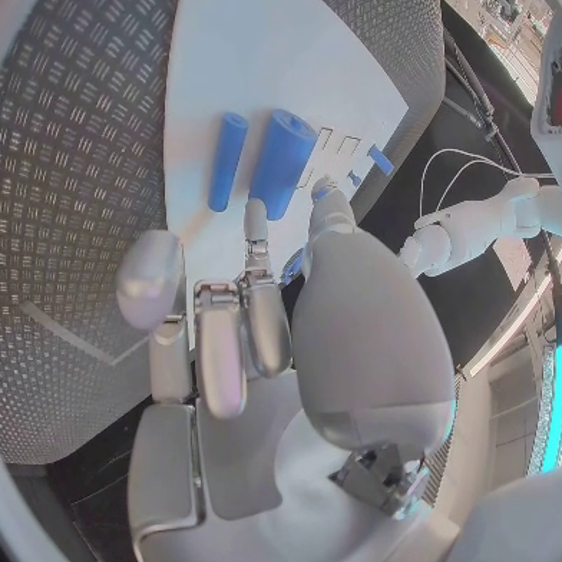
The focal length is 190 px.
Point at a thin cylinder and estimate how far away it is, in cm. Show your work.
Position in the image: (227, 158)
Edge pixels: (217, 211), (236, 114)
Size in the image = √((236 − 217)² + (211 − 114)²) = 99 px
Physical size ≈ 5.5 cm
Depth = focal length × physical size / size in the image = 190 × 5.5 / 99 = 10.6 cm
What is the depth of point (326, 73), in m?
0.123
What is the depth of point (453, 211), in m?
0.338
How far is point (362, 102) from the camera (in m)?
0.179
